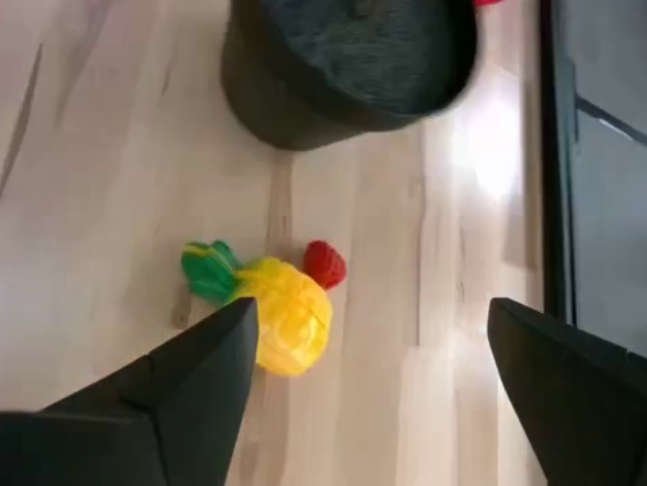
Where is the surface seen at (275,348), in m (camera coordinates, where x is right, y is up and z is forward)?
(-0.022, -0.048, 0.202)

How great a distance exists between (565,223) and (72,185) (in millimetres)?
347

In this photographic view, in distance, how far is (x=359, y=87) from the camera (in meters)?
0.186

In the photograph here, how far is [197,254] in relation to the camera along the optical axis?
21.3 cm

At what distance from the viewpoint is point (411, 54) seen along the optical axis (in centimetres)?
21.1

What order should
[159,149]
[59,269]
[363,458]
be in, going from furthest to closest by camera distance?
[363,458], [159,149], [59,269]

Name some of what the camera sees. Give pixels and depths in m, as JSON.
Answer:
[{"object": "black plant pot", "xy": [347, 61], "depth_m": 0.189}]

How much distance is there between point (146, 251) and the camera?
0.725 ft

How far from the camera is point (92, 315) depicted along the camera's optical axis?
206 millimetres

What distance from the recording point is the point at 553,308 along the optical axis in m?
0.354

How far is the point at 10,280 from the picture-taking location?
0.636ft

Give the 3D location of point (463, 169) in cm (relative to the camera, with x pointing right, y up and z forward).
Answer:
(10.8, 5.7, 33.7)

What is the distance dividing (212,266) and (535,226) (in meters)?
0.279

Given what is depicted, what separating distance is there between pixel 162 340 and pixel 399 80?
16.8 cm

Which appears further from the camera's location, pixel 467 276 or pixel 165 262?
pixel 467 276

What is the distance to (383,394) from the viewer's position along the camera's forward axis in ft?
0.893

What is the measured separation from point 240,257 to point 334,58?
0.114m

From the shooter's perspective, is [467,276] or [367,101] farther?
[467,276]
